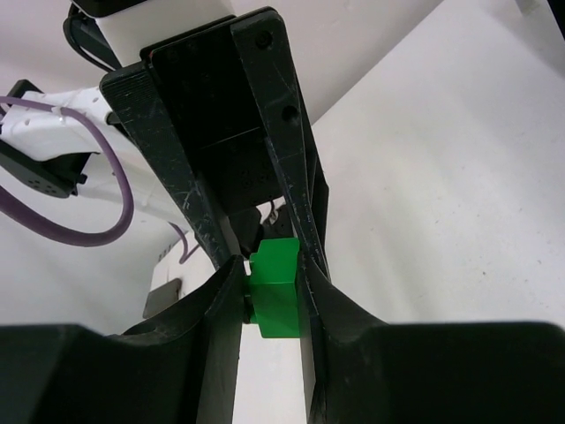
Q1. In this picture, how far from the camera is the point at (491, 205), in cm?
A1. 37.2 cm

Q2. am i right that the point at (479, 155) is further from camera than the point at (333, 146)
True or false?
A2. false

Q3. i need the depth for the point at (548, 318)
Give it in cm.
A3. 29.3 cm

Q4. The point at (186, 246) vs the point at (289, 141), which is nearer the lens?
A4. the point at (289, 141)

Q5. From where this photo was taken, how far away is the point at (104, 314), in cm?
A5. 112.4 cm

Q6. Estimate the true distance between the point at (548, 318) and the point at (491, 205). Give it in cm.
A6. 12.6 cm

